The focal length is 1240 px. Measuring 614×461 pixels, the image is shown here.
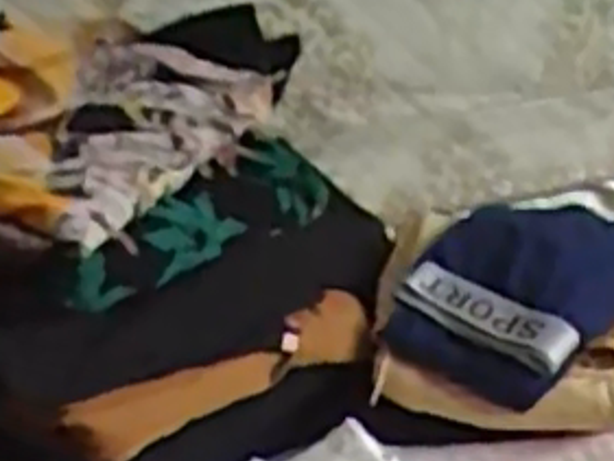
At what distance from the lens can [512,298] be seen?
101.3cm

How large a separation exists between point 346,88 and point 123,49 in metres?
0.231

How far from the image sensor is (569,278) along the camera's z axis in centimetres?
98.3

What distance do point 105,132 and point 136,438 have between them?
227mm

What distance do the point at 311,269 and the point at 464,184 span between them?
237mm

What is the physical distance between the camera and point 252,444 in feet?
3.333

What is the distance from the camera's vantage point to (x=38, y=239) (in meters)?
0.877

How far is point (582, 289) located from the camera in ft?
3.206

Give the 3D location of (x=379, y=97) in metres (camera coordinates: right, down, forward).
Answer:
(0.069, -0.125, 1.184)

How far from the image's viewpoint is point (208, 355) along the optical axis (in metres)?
0.945

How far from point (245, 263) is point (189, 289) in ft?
0.187

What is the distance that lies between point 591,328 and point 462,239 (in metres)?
0.151

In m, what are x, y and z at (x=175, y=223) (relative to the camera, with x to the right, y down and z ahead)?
(-0.092, -0.004, 0.935)

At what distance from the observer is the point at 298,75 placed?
3.799 feet

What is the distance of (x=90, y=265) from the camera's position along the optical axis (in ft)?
2.881

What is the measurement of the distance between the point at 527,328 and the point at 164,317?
0.912ft

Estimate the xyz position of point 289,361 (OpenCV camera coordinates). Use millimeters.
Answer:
(-12, 101, 965)

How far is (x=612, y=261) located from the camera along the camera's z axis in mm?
985
